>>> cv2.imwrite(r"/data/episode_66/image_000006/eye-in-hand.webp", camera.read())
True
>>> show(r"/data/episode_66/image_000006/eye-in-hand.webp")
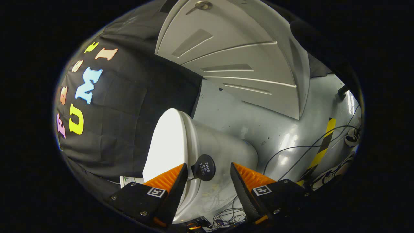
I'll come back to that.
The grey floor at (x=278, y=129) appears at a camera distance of 37.7 centimeters.
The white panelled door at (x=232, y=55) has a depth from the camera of 16.1 centimeters.
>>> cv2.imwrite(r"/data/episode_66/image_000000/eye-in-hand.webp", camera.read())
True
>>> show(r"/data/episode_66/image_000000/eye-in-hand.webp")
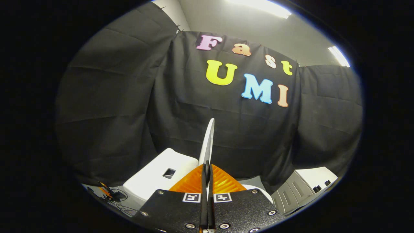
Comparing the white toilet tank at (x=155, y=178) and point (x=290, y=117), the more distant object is point (x=290, y=117).
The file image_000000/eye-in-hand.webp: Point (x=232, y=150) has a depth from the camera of 103.8 centimeters.
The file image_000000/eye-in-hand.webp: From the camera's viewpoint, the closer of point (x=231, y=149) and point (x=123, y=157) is point (x=123, y=157).
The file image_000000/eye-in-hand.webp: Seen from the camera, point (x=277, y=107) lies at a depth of 104.6 centimeters.
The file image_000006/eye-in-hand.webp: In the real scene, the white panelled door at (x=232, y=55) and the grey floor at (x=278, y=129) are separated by 37.5 centimeters, point to point.
